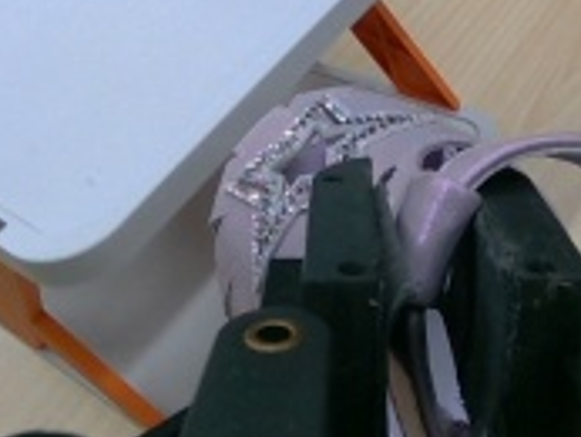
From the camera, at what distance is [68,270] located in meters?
0.199

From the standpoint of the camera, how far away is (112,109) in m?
0.233

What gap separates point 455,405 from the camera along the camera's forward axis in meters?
0.085

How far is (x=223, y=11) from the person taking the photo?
0.829ft

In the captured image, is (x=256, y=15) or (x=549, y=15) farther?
(x=549, y=15)

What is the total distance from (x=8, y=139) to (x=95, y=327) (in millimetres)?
163

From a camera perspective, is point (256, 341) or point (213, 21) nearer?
point (256, 341)

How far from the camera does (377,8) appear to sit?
0.387m

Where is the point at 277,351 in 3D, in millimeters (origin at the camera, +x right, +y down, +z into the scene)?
(-1, 12, 70)

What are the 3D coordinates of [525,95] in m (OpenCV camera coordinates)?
(0.143, -0.074, 0.428)

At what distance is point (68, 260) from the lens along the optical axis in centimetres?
19.5

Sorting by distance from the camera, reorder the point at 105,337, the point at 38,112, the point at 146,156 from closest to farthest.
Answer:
1. the point at 146,156
2. the point at 38,112
3. the point at 105,337

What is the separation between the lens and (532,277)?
2.90 inches

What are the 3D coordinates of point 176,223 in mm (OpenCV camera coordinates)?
(-62, 2, 413)

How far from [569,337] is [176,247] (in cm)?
34.0

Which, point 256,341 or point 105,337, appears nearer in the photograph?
point 256,341

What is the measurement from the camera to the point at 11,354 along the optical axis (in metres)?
0.384

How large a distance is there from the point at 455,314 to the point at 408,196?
20 millimetres

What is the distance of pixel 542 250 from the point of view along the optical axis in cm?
7.9

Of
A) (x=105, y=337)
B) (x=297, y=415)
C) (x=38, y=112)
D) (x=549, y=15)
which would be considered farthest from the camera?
(x=549, y=15)

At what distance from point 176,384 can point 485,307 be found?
0.923ft

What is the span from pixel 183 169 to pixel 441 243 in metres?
0.127

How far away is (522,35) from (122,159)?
0.339 meters
